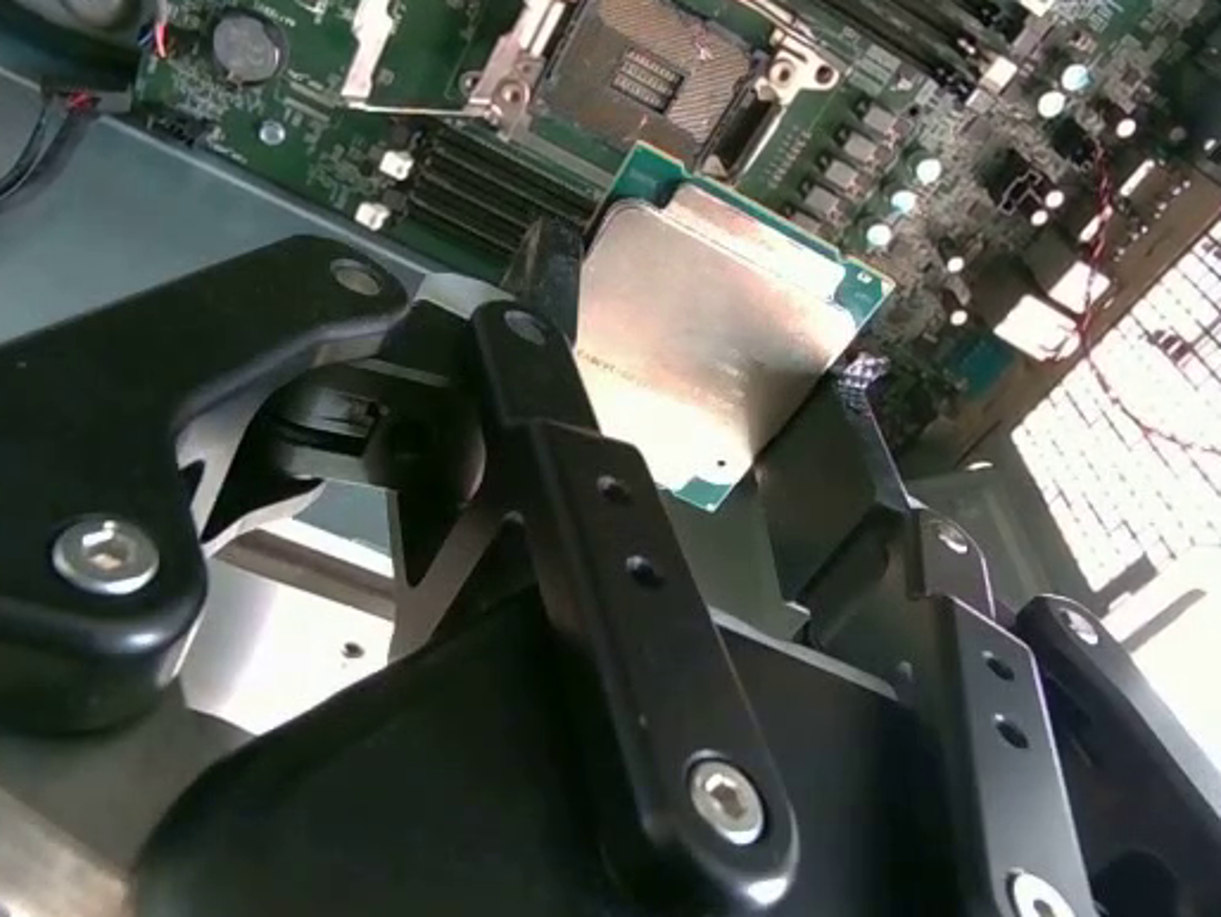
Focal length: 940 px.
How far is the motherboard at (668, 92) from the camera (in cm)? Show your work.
Actual size ≈ 32.3 cm
Edges: (138, 92), (1158, 92)
Size in the image = 1158 - 138 = 1020 px
Distance from the camera = focal length · actual size / size in the image = 940 · 32.3 / 1020 = 29.8 cm
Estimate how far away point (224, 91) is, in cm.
29.9
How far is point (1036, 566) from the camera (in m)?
0.281
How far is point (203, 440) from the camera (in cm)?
8.0
